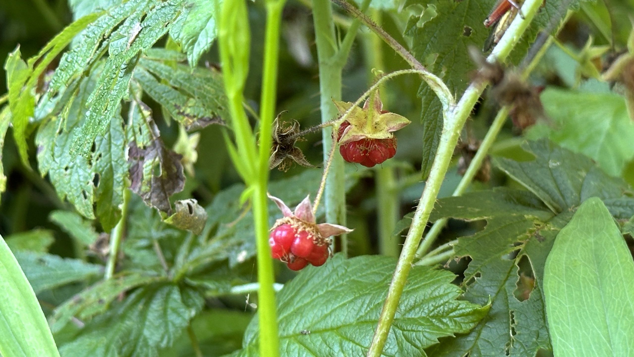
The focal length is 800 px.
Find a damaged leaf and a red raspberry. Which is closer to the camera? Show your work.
Damaged leaf: pixel (153, 165), depth ~ 20.2 cm
Red raspberry: pixel (367, 149), depth ~ 17.2 cm
Comparison: 17.2 < 20.2
Closer to the camera: red raspberry
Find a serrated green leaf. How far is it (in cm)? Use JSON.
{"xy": [61, 156], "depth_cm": 19.9}
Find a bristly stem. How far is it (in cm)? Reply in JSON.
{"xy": [484, 147], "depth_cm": 21.1}
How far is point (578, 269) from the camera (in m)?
0.16
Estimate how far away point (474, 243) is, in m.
0.18
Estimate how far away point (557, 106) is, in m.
0.32
